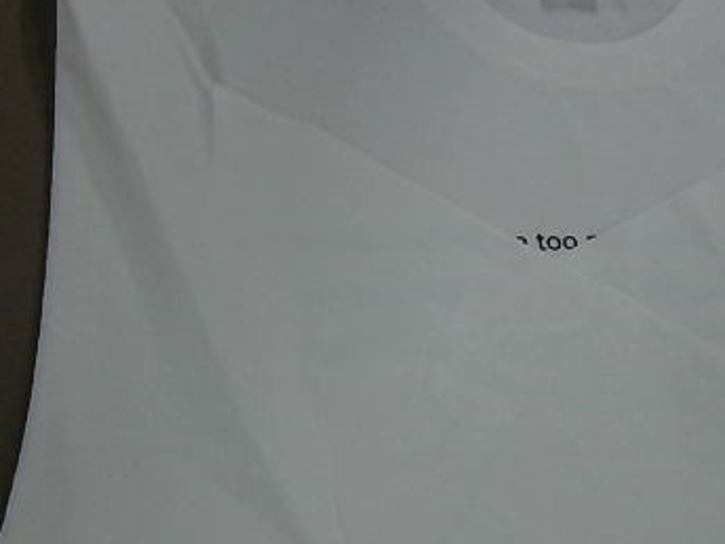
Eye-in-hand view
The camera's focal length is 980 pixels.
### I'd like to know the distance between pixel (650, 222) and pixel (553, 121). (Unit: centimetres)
about 6.3 cm

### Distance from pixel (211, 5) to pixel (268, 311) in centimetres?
about 14.0 cm

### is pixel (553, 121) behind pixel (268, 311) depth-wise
yes

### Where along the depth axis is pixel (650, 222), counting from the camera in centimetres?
about 43.3 cm

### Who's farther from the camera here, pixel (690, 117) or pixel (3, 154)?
pixel (690, 117)

